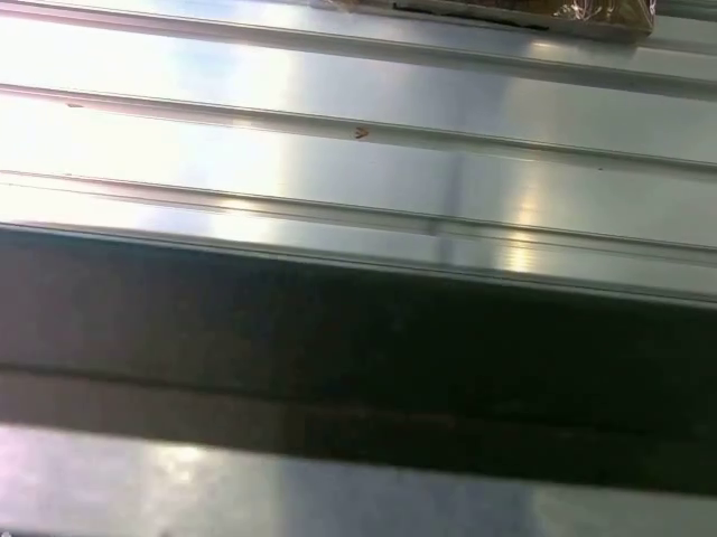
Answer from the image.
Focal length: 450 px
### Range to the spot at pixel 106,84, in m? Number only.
0.202

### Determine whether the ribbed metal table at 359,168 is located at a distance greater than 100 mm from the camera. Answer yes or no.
yes

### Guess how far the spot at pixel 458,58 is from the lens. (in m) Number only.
0.209

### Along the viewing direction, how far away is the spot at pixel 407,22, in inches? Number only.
8.2

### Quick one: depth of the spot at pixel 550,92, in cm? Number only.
20.8

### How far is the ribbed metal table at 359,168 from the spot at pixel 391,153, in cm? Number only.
1.7

